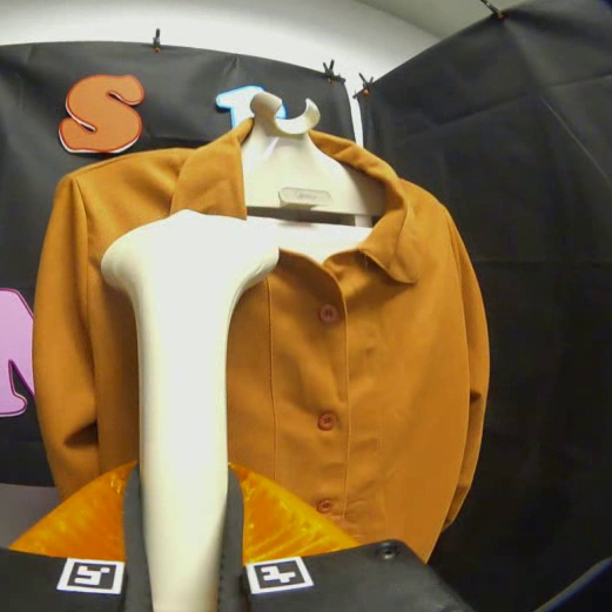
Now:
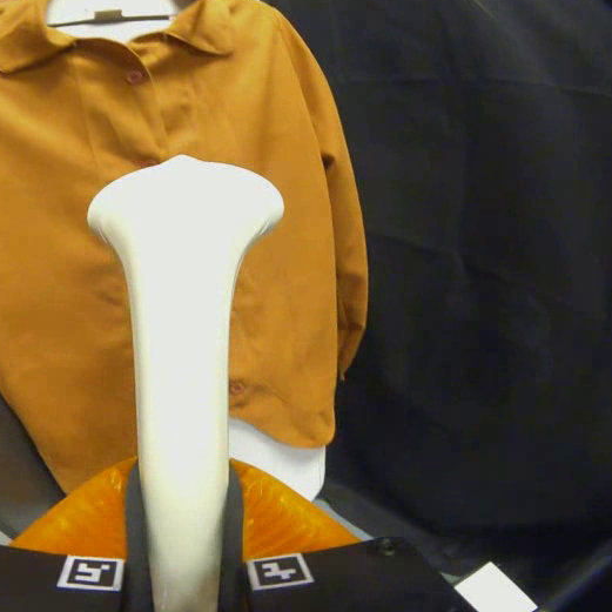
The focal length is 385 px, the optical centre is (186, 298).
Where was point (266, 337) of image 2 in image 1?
hidden
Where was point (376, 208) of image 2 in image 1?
hidden
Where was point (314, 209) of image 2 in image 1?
[454, 447]
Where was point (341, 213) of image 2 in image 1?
[468, 440]
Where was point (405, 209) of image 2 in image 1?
[497, 400]
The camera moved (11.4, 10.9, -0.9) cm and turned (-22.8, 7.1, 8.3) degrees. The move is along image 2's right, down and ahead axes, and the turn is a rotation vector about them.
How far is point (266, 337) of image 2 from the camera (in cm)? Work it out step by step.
Match in image 1: hidden, so can't triangulate
Estimated depth ≈ 39.3 cm
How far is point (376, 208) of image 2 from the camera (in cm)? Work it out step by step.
Match in image 1: hidden, so can't triangulate
Estimated depth ≈ 73.6 cm
